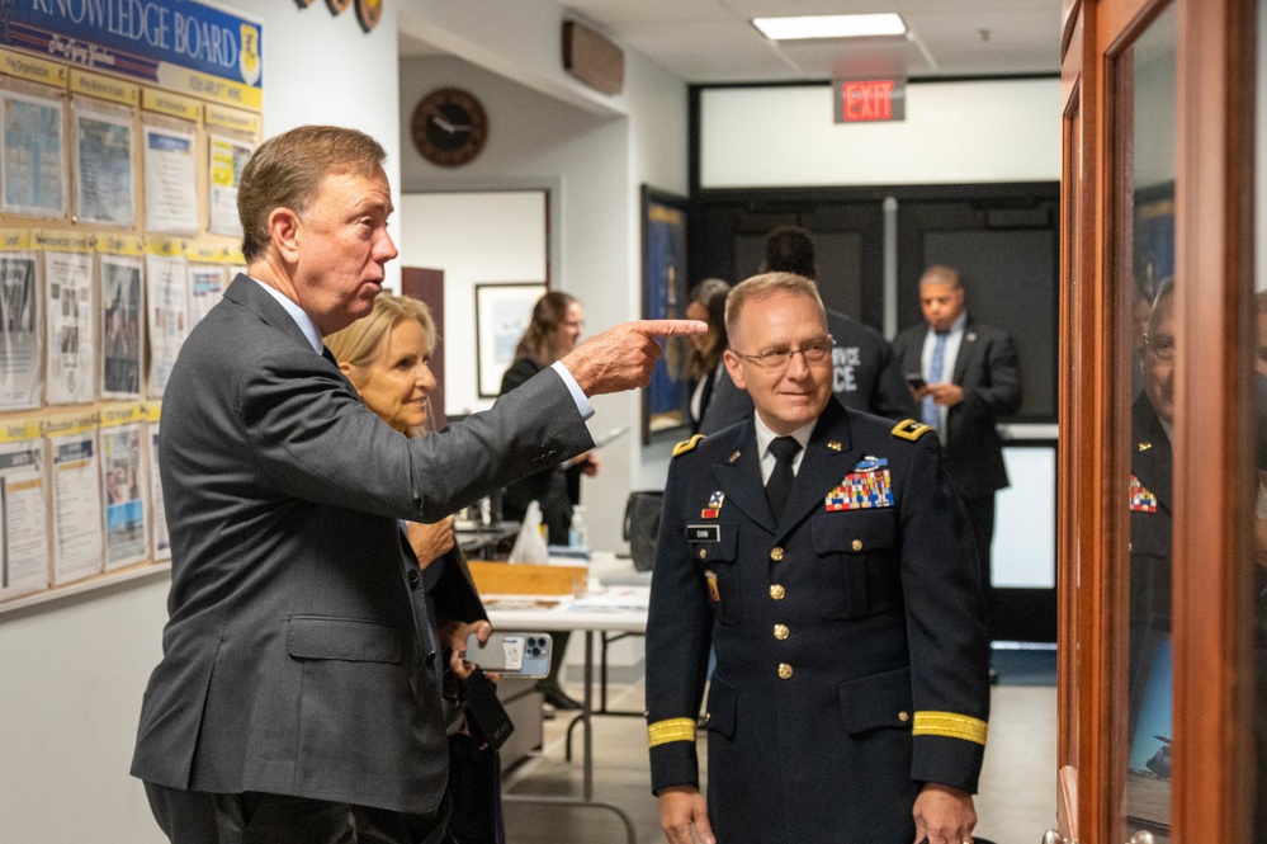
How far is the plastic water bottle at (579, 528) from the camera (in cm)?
556.6
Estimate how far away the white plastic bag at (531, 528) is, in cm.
496.9
